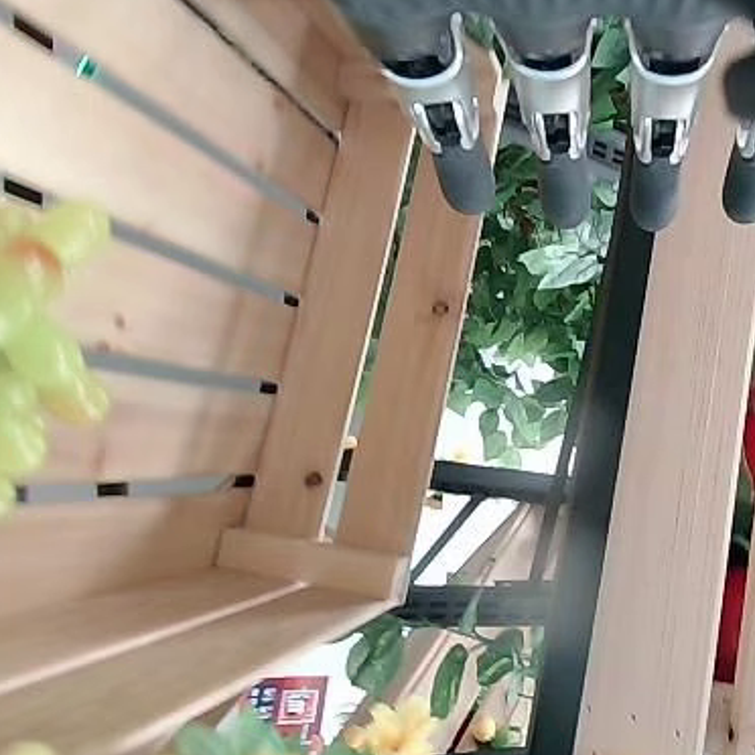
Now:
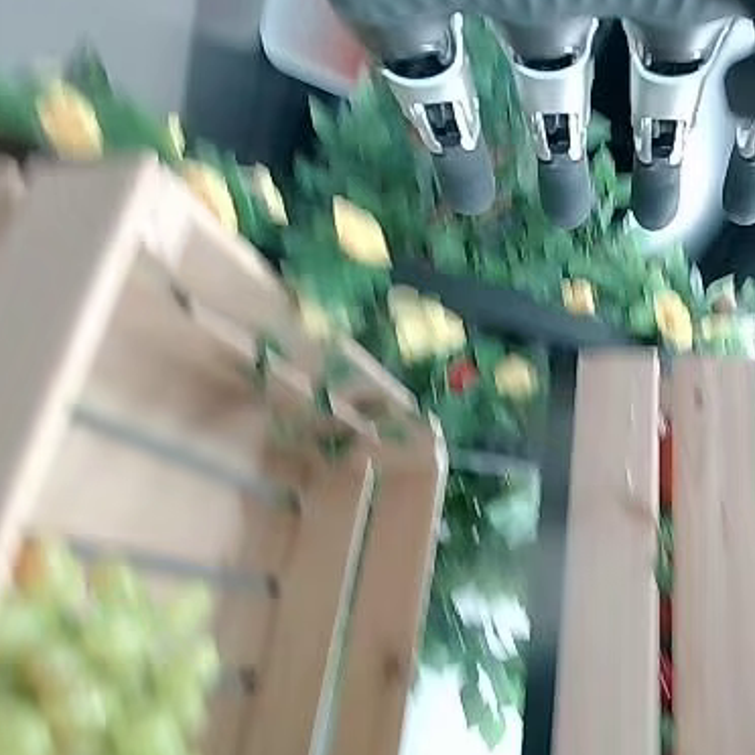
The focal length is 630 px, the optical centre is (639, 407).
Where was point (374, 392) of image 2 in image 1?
out of view
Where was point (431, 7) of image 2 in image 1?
on the gripper
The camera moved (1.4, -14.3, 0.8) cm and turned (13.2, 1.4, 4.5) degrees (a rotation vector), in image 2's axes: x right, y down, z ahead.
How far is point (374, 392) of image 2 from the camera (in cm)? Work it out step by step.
Same point in image 1: out of view, so can't triangulate
Estimated depth: about 41.4 cm
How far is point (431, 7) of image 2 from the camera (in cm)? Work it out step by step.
Same point in image 1: it moves with the camera, so can't triangulate
Estimated depth: about 7.9 cm
